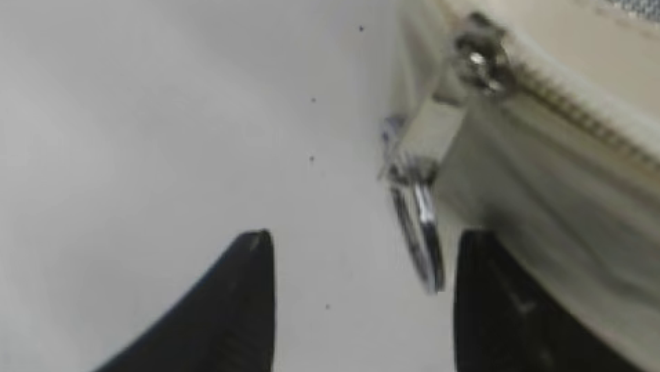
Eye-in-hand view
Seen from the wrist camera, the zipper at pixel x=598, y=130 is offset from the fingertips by 0.03 m to the right.
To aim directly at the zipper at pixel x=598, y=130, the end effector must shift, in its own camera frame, up.
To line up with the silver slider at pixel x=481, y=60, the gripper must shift right.
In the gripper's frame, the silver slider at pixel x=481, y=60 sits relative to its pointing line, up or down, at 0.05 m up.
